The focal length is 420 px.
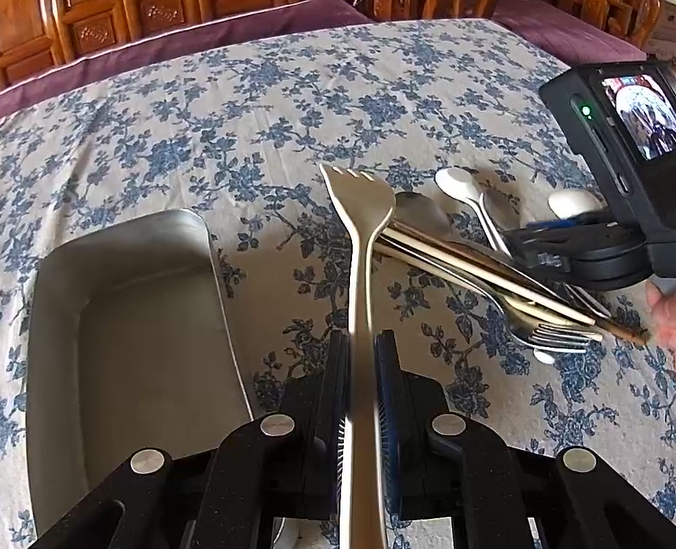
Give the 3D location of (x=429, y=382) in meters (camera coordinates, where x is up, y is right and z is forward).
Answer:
(-0.027, 0.022, 0.100)

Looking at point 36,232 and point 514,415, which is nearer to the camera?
point 514,415

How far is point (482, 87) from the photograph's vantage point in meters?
0.463

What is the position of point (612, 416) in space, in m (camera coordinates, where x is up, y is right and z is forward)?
(-0.091, 0.165, 0.208)

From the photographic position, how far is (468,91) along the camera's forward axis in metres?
0.456

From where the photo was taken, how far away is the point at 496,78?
19.02 inches

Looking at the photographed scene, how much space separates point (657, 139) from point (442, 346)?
16.9 centimetres

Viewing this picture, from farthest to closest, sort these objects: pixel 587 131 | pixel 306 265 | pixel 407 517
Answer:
pixel 306 265, pixel 587 131, pixel 407 517

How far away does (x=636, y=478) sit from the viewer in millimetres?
180

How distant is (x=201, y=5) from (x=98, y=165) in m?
0.910

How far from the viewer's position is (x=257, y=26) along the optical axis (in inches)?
36.87

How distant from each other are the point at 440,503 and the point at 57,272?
0.265 m

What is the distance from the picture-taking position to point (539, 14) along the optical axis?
3.287 ft

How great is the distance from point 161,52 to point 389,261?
92.2 centimetres

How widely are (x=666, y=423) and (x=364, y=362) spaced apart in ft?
0.741

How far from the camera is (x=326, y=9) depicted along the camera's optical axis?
99.0 centimetres

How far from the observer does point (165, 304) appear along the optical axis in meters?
0.267

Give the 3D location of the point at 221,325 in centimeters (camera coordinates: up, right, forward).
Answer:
(-3.3, -7.3, 25.6)

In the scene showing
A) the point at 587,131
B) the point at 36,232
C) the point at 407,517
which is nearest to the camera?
the point at 407,517

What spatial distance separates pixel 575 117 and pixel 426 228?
0.156m

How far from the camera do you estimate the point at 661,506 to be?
165 millimetres

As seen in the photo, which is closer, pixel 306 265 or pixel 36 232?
pixel 306 265
